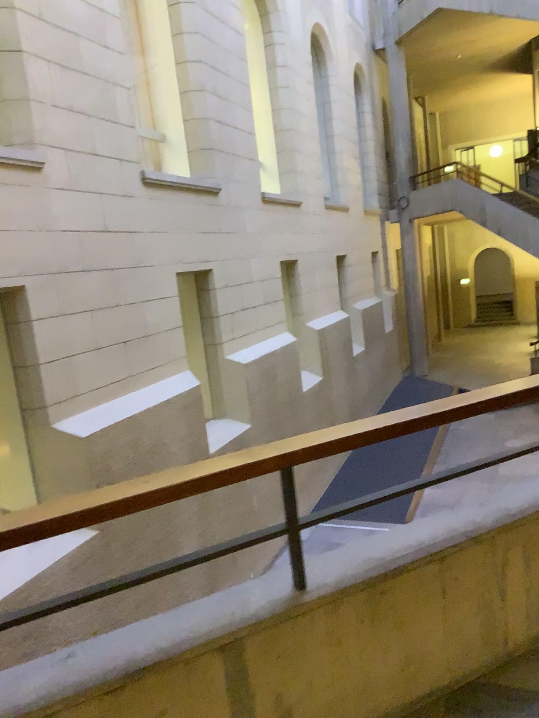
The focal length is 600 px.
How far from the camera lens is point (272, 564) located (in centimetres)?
183

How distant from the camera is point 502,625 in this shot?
206 centimetres

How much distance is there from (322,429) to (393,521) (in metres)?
0.48

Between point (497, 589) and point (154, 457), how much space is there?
1.27 metres

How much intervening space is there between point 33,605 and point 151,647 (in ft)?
1.09

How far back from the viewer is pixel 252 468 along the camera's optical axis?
163 cm

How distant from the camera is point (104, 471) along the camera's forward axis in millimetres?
1574

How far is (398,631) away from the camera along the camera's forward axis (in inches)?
73.3

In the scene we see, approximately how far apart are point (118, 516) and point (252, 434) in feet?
1.62

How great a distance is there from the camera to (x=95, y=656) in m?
1.57

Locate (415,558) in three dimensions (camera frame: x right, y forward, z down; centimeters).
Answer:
(47, 189, 66)

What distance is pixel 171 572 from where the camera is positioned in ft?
5.33

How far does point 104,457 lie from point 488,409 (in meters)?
1.24

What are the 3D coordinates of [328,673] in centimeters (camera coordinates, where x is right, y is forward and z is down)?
(18, 176, 95)

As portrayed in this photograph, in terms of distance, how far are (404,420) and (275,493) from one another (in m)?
0.47

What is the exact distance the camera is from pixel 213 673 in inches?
63.0

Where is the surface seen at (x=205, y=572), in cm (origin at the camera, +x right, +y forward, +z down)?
(-18, 174, 65)

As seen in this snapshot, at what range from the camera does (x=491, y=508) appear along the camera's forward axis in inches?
83.9
